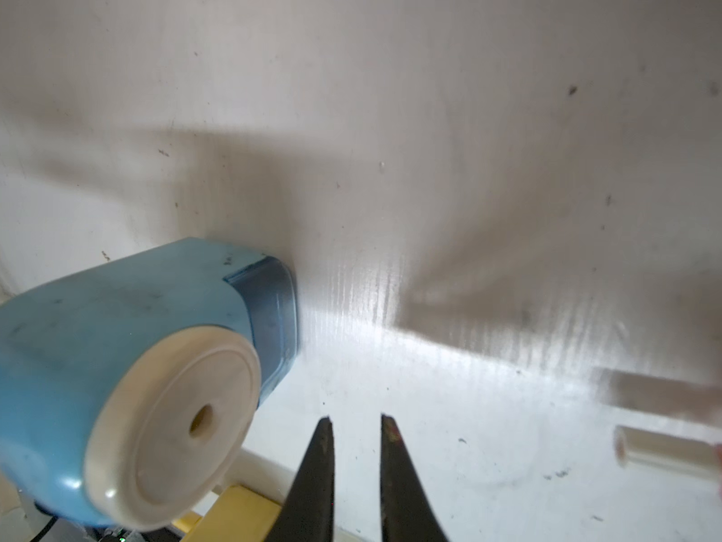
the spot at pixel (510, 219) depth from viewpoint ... 0.093 meters
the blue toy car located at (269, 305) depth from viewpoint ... 0.112 meters
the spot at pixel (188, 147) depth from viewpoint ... 0.119 meters
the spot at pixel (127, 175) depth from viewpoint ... 0.136 meters
